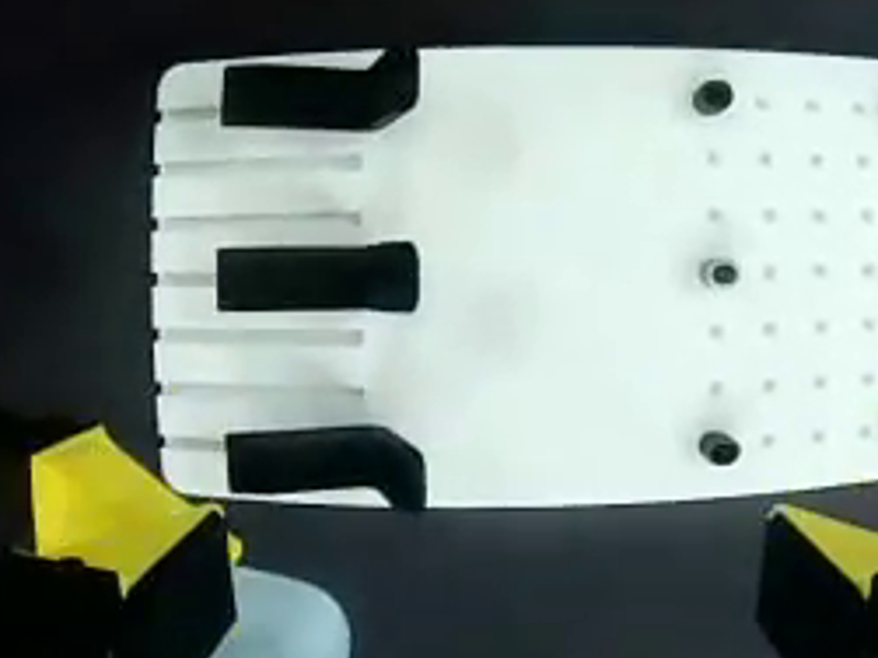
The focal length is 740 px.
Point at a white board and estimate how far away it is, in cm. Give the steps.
Location: (568, 365)
Endpoints: (554, 50), (554, 505)
Span in pixels = 505 - 50 = 455 px
True span ~ 15.7 cm
Depth = focal length * true span / span in pixels = 740 * 15.7 / 455 = 25.5 cm
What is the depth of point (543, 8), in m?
0.25
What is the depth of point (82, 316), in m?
0.25
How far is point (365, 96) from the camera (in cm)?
22.7
